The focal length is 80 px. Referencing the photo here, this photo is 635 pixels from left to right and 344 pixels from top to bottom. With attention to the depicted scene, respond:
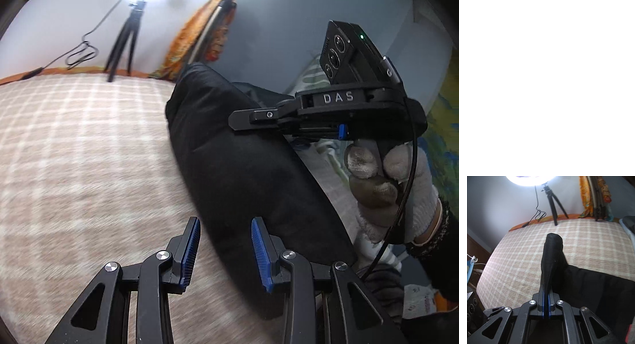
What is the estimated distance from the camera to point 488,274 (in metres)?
0.384

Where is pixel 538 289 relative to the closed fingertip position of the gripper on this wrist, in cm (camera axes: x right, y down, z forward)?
(-2.6, 4.3, 10.0)

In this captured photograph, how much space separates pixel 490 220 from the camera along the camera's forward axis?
60.7cm

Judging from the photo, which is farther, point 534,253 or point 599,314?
point 534,253

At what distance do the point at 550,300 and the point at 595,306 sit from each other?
13.8 centimetres

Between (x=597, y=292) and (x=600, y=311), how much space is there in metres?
0.048

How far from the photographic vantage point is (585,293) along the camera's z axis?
169 mm

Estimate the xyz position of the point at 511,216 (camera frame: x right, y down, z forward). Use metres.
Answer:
(-0.321, -0.375, 0.536)

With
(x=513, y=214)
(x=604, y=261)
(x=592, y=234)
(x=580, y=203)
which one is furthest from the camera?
(x=513, y=214)

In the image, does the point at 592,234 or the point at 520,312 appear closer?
the point at 520,312

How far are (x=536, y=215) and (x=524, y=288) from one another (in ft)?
1.516

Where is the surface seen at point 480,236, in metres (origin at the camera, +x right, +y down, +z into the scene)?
(-1.346, -0.504, 1.046)

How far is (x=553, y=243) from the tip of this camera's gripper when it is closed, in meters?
0.076

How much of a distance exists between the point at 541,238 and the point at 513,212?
0.400m

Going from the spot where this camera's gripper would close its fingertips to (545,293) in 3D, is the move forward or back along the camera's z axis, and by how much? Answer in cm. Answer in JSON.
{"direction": "back", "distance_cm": 3.2}

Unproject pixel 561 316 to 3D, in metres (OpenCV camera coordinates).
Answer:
(0.011, 0.052, 0.061)

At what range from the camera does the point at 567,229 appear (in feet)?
1.082

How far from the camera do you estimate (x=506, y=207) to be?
1.480 feet

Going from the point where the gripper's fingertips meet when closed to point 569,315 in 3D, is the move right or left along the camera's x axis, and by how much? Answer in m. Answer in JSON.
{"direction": "right", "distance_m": 0.026}

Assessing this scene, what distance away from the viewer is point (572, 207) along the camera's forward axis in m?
0.376

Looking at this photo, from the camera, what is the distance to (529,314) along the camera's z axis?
5.9 centimetres

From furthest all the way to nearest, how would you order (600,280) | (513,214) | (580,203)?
1. (513,214)
2. (580,203)
3. (600,280)

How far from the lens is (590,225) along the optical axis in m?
0.298

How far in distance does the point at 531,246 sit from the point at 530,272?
130mm

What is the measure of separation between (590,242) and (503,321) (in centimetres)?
30.1

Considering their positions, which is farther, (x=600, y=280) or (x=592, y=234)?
(x=592, y=234)

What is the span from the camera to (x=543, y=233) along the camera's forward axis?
37.4 cm
